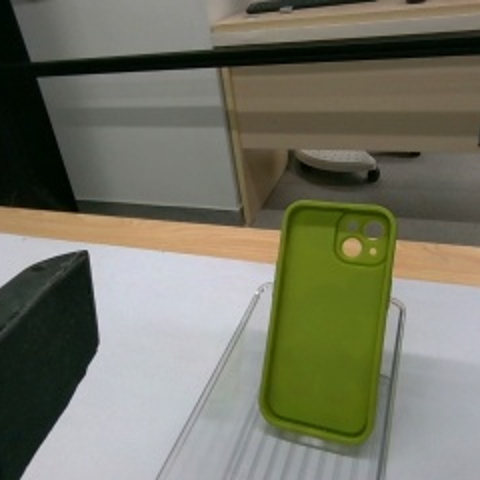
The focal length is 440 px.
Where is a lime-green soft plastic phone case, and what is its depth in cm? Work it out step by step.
Pixel: (337, 247)
Edges: (314, 435), (341, 204)
Span in pixels = √((341 - 314)² + (435 - 204)²) = 233 px
True span ≈ 15.1 cm
Distance from the camera = focal length · true span / span in pixels = 440 · 15.1 / 233 = 28.5 cm
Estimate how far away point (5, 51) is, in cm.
133.3
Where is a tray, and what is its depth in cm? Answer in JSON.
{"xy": [229, 447], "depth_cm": 28.5}
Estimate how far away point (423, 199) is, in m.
1.742
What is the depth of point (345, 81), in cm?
131.3
